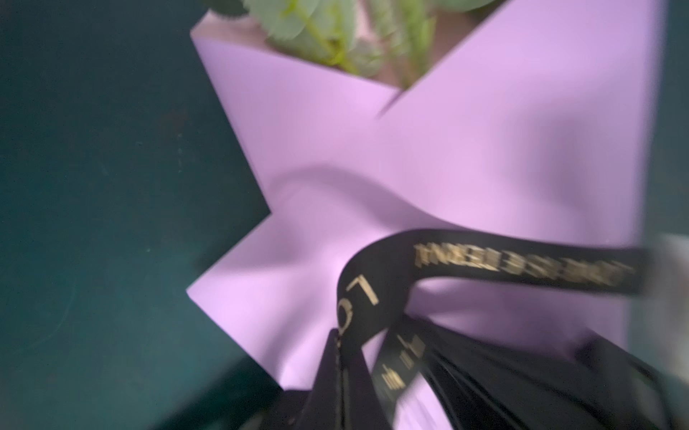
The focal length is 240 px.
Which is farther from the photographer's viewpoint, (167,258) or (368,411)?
(167,258)

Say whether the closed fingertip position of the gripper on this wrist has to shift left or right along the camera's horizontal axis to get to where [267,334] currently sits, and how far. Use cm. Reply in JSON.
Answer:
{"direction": "left", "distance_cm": 4.4}

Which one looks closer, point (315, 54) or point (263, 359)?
point (315, 54)

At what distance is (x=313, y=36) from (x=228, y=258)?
11.7cm

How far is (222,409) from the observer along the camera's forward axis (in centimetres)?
15.2

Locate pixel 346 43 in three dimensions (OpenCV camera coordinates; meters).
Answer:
(0.002, -0.073, 0.115)

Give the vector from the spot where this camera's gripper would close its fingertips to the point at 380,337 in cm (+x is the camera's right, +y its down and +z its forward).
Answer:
(2.3, 1.9, 4.4)

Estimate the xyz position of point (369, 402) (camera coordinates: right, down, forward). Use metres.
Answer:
(0.007, 0.047, 0.063)

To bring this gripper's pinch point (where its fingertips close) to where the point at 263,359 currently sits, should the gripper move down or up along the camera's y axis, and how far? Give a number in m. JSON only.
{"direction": "down", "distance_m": 0.037}

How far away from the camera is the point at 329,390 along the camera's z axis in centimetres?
6.7

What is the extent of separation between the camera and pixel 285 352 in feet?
0.481

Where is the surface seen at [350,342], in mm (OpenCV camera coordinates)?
(3, 45, 87)

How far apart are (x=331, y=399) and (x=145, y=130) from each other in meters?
0.148

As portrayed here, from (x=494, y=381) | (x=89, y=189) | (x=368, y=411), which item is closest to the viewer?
(x=368, y=411)

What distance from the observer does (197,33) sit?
0.410ft

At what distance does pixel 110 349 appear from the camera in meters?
0.139

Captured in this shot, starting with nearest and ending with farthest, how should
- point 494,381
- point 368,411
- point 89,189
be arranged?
point 368,411
point 494,381
point 89,189

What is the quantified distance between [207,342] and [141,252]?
6.2cm

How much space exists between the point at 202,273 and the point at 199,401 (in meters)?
0.077

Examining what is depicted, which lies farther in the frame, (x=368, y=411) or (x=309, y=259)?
(x=309, y=259)

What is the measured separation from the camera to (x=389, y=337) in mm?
138

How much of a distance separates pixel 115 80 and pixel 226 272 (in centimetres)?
11.0

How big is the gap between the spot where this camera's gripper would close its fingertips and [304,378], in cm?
7.3

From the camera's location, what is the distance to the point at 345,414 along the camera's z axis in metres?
0.063

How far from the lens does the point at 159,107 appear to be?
0.128 metres

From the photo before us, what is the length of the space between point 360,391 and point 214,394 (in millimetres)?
134

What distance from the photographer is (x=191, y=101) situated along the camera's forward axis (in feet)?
0.423
